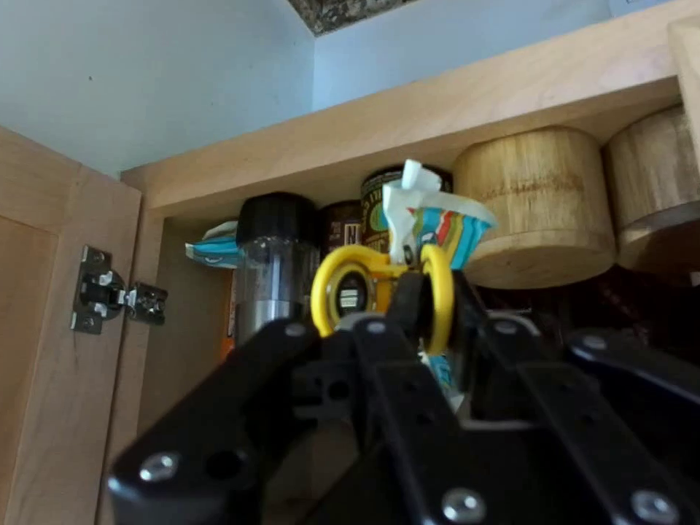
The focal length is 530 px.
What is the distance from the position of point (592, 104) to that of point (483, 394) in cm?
20.2

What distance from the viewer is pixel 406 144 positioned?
1.034ft

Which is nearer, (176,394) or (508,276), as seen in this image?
(508,276)

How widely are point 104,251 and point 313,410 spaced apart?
0.993 ft

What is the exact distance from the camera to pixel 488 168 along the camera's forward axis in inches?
12.23

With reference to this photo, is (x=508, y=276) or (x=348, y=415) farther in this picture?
(x=508, y=276)

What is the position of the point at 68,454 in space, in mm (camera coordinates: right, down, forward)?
(-173, 118, 323)

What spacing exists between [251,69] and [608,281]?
0.462 meters

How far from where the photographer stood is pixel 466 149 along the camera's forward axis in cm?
32.6

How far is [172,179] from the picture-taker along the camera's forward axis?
0.402 meters

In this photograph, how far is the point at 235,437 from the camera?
0.090 m

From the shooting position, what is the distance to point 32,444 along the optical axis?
1.004 ft

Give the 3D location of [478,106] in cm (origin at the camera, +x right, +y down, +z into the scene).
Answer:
(7.0, -8.5, 29.5)

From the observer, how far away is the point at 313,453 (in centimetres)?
11.8

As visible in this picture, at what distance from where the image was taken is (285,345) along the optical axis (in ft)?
0.386

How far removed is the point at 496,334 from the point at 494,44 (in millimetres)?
630

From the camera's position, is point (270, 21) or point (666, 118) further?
point (270, 21)

